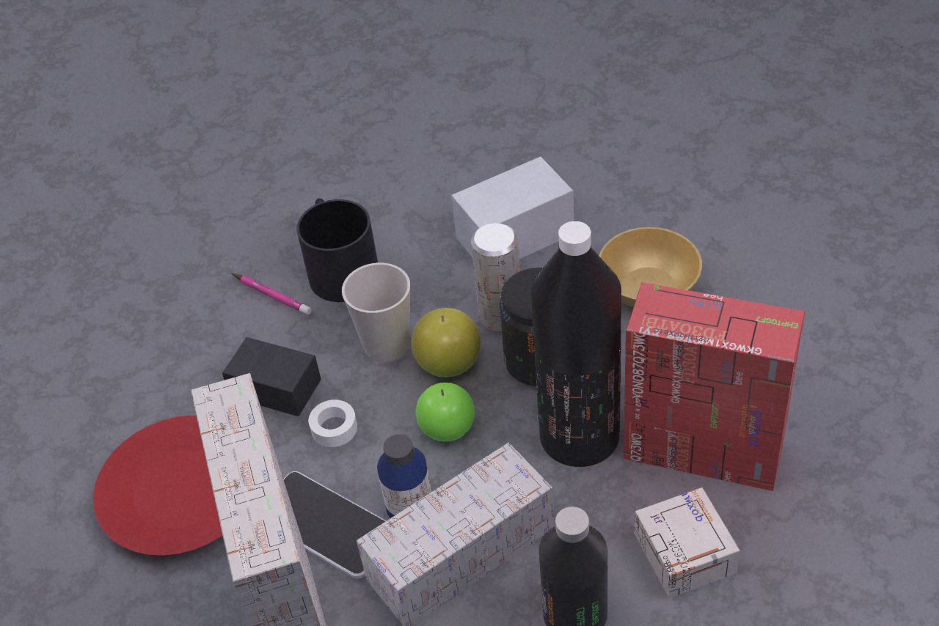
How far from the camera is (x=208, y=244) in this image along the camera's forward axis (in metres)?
1.698

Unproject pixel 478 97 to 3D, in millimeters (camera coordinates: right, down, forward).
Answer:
(13, -305, 1860)

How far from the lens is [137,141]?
1.853 meters

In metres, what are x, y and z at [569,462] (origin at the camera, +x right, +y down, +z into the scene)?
(0.108, 0.161, 1.414)

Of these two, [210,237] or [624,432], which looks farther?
[210,237]

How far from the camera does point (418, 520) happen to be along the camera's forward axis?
129.8 centimetres

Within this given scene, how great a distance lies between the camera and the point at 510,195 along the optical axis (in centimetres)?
160.6

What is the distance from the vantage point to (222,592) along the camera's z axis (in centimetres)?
134.6

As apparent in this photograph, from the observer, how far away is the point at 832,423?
143.1 centimetres

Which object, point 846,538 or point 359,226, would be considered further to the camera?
point 359,226

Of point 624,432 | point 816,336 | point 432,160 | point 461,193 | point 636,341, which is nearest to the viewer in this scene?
point 636,341

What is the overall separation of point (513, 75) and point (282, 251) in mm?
452

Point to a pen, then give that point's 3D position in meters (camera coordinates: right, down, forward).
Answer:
(273, 294), at (-0.241, -0.023, 1.616)

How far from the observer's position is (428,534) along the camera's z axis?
128.6cm

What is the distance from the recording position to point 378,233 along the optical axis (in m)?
1.688

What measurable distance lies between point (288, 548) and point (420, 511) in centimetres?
30.3

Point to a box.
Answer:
(254, 508)

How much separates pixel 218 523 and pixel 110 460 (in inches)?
6.20

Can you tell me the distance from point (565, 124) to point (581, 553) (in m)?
0.783
